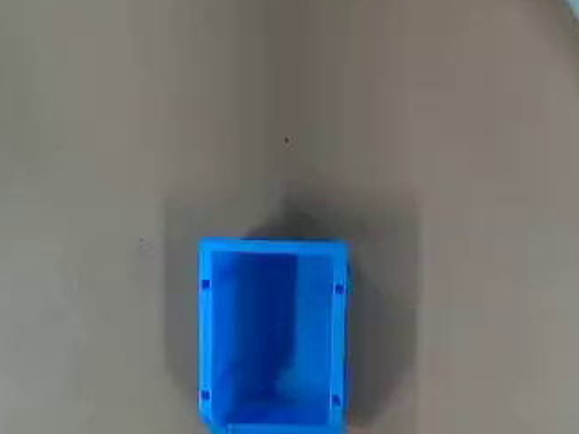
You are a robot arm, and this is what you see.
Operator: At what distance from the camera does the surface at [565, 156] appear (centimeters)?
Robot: ~56.7 centimeters
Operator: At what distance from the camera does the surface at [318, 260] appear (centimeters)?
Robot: ~60.6 centimeters
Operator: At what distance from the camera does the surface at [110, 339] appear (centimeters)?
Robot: ~64.5 centimeters
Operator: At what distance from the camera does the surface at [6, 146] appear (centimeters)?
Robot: ~64.4 centimeters
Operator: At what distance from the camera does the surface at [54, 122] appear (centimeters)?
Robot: ~63.6 centimeters
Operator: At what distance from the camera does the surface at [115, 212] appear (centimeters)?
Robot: ~63.4 centimeters
